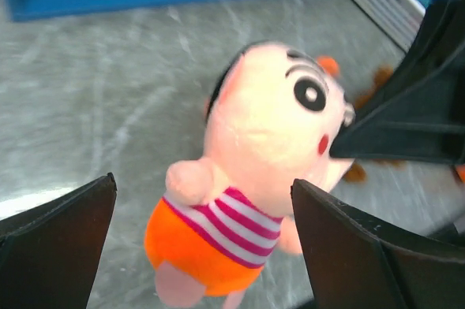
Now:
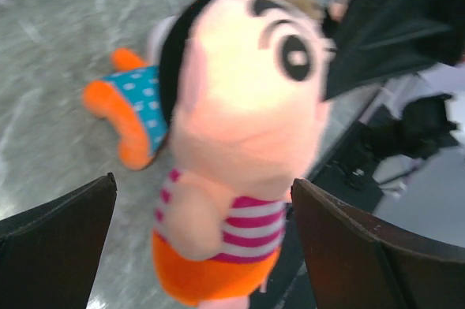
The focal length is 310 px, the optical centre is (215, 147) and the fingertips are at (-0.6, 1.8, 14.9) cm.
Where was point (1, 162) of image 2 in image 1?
[125, 134]
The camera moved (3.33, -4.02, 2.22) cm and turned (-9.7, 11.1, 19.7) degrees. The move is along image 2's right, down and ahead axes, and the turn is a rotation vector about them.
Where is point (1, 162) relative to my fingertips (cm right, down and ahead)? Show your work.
Match in image 1: (125, 134)
Lens distortion: small
With the camera's turn undone = (125, 134) rotated by (9.7, -11.1, -19.7) degrees = (46, 124)
Disparity in x = 46 - 1 = 45 px
Pixels from centre = 46 - 215 = -169 px
Depth = (focal length * move right - pixels from centre * move ahead) / disparity = (310 * 3.33 - (-169) * 2.22) / 45 = (1032.3 - (-375.18)) / 45 = 1407.48 / 45 = 31.3 cm
Right of the camera ~ -21.8 cm
Down from the camera ~ 1.5 cm
From the fingertips = (right, down, depth) - fingertips = (-21.8, 1.5, 31.3) - (-0.6, 1.8, 14.9) = (-21.2, -0.3, 16.4) cm
Between the fingers? no
